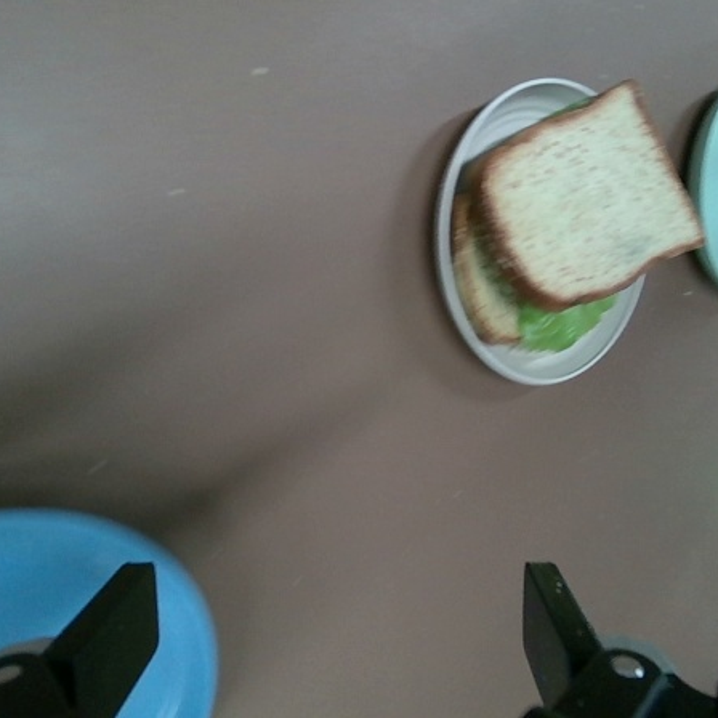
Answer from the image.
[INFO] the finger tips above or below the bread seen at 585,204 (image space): below
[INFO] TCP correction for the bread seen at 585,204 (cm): 13.3 to the right / 12.5 up
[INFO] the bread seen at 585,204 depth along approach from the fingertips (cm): 22.1
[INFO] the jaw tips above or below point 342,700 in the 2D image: above
